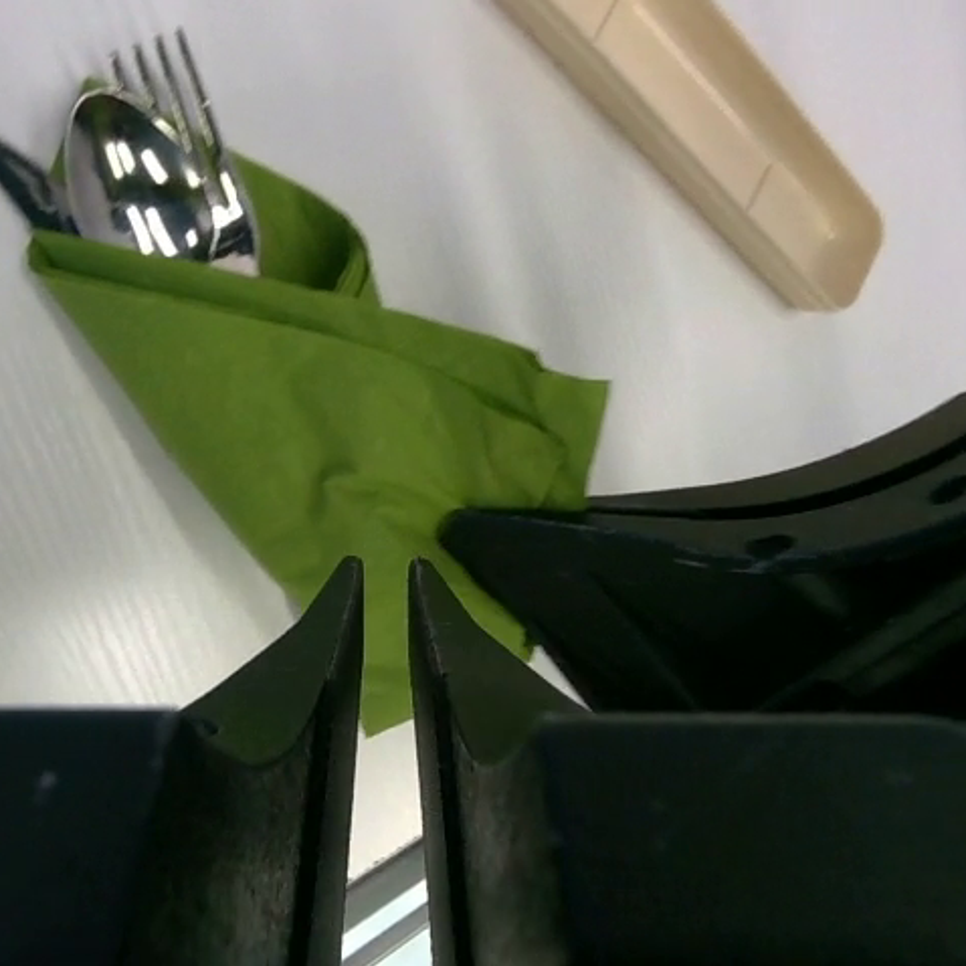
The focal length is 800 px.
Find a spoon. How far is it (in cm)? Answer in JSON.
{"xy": [136, 186], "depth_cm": 20.3}
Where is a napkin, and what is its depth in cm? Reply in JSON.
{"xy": [332, 419], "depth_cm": 20.0}
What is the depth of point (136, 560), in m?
0.230
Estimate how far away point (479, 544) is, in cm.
19.7
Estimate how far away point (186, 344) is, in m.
0.202
